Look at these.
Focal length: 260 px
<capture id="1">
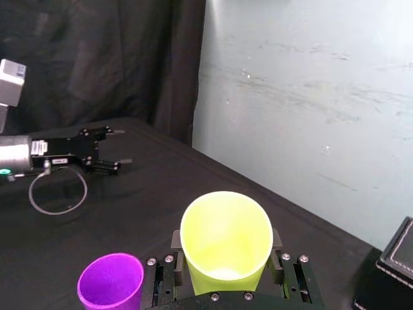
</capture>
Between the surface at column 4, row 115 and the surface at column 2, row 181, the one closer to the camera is the surface at column 4, row 115.
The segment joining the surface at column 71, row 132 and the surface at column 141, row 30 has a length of 39.2 centimetres.
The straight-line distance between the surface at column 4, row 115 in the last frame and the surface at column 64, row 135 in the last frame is 46.2 centimetres.
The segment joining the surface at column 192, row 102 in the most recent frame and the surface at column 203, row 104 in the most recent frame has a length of 13.5 centimetres.
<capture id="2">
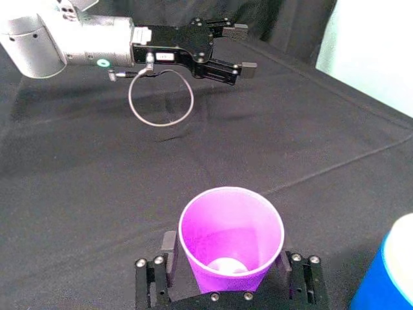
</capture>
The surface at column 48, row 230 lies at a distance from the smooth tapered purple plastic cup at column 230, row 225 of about 18.6 centimetres.
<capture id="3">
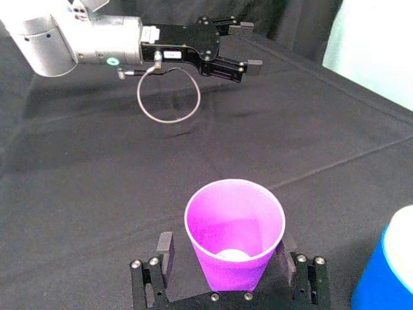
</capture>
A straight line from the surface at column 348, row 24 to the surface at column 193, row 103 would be 64.2 centimetres long.
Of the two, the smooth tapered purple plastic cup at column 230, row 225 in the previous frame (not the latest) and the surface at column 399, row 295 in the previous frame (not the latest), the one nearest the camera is the surface at column 399, row 295 in the previous frame (not the latest).
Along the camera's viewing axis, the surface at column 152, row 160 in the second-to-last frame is 32.8 centimetres out.
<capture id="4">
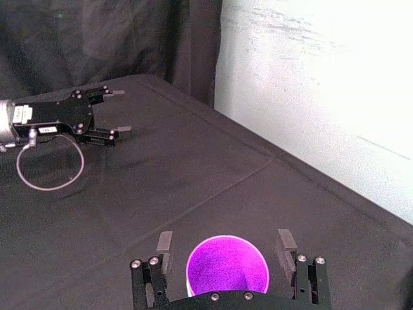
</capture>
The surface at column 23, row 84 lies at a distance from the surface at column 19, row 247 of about 55.3 centimetres.
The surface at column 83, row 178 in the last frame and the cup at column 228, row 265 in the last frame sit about 30.5 centimetres from each other.
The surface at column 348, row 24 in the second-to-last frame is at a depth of 76.8 centimetres.
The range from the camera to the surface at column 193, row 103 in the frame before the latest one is 43.9 centimetres.
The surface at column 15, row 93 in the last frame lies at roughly 69.2 centimetres from the camera.
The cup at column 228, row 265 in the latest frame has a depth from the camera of 24.6 centimetres.
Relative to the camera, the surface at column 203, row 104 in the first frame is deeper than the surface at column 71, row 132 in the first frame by 27.3 centimetres.
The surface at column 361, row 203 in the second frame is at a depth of 27.2 centimetres.
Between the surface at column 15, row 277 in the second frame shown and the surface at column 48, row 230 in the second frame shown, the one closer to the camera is the surface at column 15, row 277 in the second frame shown.
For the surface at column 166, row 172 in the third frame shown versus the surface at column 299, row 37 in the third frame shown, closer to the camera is the surface at column 166, row 172 in the third frame shown.
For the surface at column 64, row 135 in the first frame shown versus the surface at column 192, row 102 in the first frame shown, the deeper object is the surface at column 192, row 102 in the first frame shown.
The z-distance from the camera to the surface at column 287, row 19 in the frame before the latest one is 77.6 centimetres.
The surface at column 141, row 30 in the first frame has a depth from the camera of 80.5 centimetres.
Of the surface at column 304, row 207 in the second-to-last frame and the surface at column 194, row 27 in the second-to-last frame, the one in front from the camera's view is the surface at column 304, row 207 in the second-to-last frame.
